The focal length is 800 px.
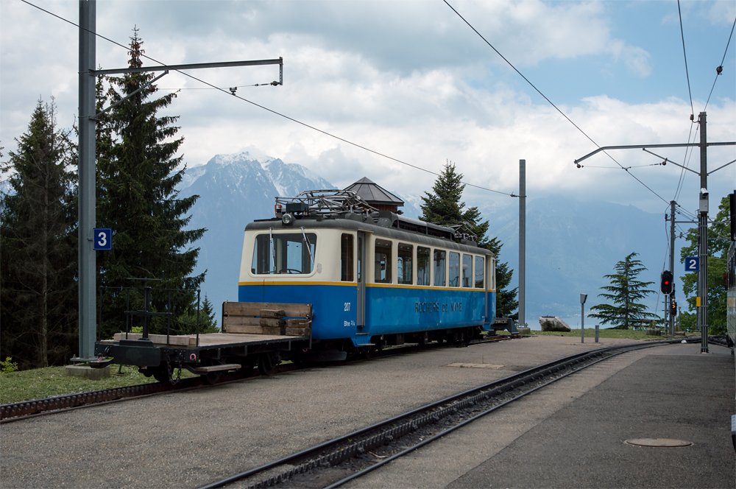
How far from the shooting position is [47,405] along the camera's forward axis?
33.4 ft

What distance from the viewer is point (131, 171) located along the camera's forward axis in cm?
3425

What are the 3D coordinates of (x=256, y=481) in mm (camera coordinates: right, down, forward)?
(-935, 1985, 6750)

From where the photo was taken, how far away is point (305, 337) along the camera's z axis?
48.3 ft

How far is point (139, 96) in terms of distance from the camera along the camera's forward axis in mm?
35031

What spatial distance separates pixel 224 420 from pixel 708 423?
234 inches

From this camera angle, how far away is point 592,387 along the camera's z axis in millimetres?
13570

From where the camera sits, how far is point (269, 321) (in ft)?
48.2

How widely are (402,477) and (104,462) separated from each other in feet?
8.97

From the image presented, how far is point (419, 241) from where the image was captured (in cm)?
1925

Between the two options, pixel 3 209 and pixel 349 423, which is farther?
pixel 3 209

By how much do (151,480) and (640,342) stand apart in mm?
25628

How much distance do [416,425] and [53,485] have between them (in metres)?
4.30

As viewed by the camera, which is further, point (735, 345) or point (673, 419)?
point (735, 345)

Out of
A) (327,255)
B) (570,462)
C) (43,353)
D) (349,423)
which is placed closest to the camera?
(570,462)

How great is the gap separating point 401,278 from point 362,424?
28.9 feet

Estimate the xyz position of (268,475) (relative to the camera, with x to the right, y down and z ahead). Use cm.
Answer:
(-86, 200, 698)

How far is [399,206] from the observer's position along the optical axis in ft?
161

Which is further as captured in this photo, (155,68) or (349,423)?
(155,68)

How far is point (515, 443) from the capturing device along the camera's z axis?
27.8 feet

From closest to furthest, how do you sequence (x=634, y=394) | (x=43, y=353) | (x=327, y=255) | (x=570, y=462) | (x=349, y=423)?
(x=570, y=462) < (x=349, y=423) < (x=634, y=394) < (x=327, y=255) < (x=43, y=353)

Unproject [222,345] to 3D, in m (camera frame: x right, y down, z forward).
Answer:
(-2.20, 1.52, 12.20)

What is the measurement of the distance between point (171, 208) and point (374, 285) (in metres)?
21.1
